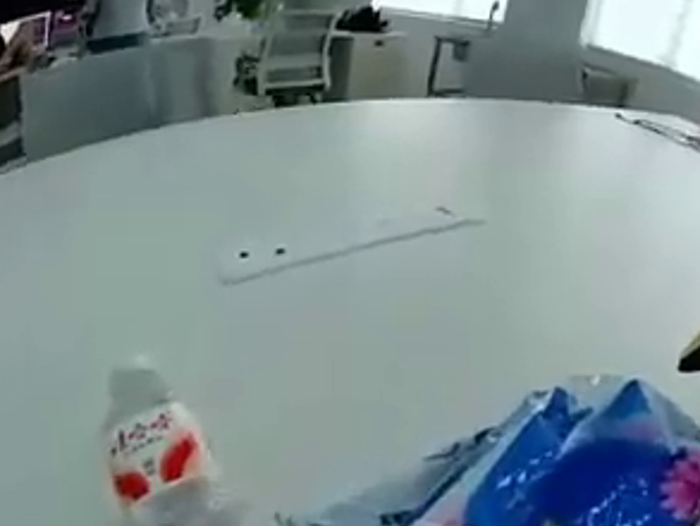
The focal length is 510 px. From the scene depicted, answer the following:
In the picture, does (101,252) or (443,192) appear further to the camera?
(443,192)

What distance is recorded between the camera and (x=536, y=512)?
172 mm

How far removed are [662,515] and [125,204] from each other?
61.2 cm

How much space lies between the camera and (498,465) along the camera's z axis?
20.9cm

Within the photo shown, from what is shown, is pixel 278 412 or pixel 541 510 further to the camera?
pixel 278 412

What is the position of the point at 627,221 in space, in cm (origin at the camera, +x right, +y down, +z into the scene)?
(35.0, -6.5, 57.9)

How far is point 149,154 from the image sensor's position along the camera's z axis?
754 millimetres

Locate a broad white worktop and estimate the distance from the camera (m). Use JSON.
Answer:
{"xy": [526, 290], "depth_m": 0.414}

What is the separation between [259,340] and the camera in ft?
1.152

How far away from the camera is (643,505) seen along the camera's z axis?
0.174m

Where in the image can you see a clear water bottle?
(170, 486)

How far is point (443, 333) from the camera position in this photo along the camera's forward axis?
0.359 m

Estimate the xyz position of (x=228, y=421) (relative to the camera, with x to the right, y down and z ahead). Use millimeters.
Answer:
(-77, 89, 285)

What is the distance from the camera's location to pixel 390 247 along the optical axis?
0.474 meters

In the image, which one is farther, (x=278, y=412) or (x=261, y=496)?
(x=278, y=412)

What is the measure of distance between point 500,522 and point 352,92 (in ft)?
11.165

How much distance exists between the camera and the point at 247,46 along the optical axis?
120.75 inches

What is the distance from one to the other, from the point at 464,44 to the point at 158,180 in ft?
8.954

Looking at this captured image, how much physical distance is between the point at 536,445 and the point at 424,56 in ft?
12.004

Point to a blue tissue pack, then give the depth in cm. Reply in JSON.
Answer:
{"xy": [579, 522], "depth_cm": 17.4}
